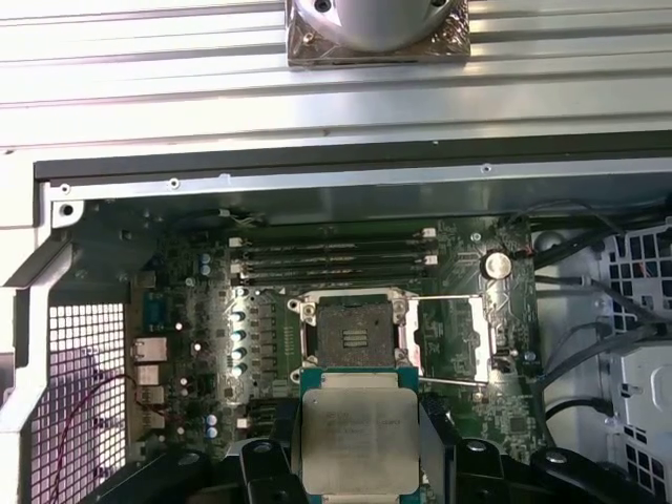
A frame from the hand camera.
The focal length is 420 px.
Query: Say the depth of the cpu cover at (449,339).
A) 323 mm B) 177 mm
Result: A
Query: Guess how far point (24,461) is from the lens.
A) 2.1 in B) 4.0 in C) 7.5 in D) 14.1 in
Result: C
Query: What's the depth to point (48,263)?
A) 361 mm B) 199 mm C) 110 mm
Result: B
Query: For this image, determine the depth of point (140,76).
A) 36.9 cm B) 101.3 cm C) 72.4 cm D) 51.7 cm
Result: A
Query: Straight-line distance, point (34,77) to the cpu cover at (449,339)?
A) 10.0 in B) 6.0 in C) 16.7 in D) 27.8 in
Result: C
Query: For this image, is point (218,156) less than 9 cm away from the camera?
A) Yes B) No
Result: B
